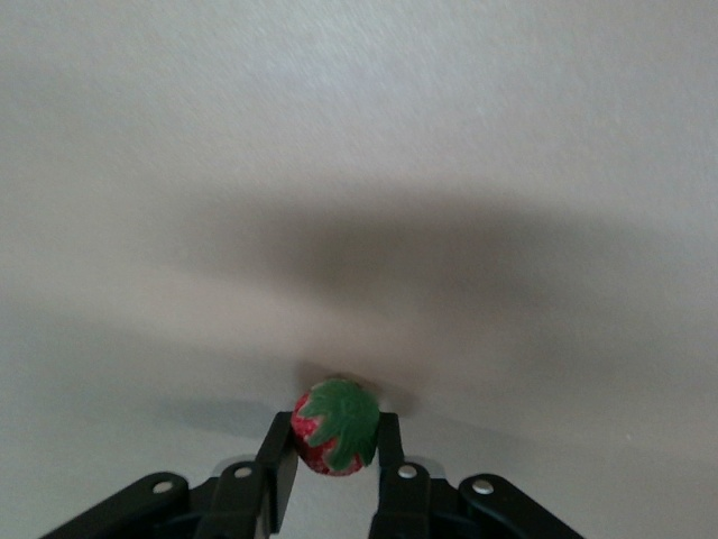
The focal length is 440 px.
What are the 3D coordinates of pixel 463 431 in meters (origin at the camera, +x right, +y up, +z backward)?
(0.037, -0.058, -0.159)

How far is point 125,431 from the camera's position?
0.171m

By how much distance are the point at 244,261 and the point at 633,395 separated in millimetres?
142

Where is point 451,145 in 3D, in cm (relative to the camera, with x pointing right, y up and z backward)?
(2.7, 3.9, -13.0)

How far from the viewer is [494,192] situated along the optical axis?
13.3cm

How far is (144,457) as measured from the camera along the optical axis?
0.174m

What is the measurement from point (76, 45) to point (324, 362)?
0.413ft

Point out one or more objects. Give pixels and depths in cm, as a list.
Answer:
- strawberry (334, 429): 13.6 cm

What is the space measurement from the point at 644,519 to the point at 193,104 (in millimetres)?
218

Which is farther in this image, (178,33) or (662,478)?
(662,478)

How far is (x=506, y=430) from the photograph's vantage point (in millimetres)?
158

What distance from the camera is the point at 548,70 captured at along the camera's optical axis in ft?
0.400

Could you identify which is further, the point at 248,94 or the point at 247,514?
the point at 248,94

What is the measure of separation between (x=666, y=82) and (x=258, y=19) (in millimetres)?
117

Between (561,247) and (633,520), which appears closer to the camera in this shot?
(561,247)

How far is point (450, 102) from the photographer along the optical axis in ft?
0.415

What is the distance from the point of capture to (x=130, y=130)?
0.446ft

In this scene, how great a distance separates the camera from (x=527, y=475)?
163 millimetres
